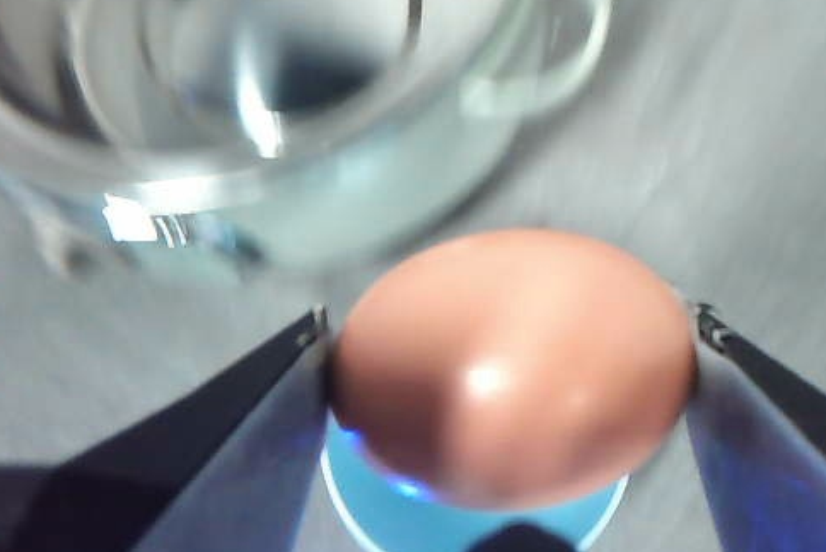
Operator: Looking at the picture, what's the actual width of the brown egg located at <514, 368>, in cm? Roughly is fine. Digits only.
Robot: 6
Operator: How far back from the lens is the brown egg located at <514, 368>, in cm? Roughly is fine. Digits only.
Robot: 11
